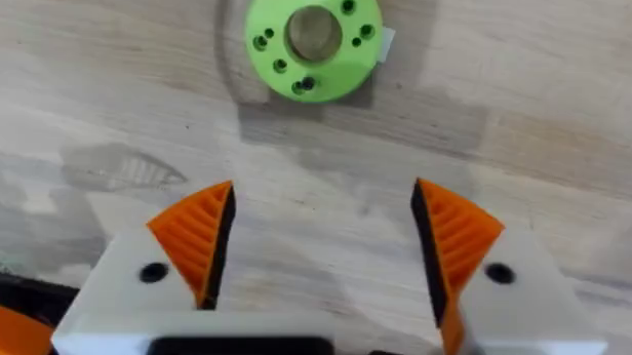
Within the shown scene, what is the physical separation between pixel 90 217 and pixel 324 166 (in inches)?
8.71

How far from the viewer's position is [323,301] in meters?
0.387

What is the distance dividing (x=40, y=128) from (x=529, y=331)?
0.355 metres

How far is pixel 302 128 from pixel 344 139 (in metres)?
0.034

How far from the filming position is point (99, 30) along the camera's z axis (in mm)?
262

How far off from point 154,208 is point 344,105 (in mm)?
193

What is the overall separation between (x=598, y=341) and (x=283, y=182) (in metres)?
0.254

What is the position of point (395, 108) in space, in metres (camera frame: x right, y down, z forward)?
(0.060, -0.052, 0.282)

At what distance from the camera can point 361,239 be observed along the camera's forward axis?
1.133 ft

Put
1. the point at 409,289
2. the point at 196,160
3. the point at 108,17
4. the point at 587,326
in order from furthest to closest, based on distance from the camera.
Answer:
the point at 409,289 > the point at 196,160 > the point at 108,17 > the point at 587,326

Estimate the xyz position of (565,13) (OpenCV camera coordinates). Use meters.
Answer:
(0.165, -0.108, 0.246)

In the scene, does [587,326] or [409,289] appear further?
[409,289]

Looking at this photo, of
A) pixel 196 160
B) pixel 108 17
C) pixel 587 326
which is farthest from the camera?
pixel 196 160

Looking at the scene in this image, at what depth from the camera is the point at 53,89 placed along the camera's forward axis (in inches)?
11.23

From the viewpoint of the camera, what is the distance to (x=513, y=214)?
32.6 cm

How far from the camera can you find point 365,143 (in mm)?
297

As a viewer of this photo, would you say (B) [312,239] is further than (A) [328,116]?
Yes

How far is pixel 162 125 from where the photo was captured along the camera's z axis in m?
0.296

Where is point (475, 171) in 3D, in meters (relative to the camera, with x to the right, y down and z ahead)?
(0.130, -0.005, 0.306)

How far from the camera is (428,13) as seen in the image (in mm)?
249

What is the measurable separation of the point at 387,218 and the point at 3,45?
323 millimetres

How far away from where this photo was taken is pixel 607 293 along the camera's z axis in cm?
36.8

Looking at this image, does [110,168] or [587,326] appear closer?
[587,326]
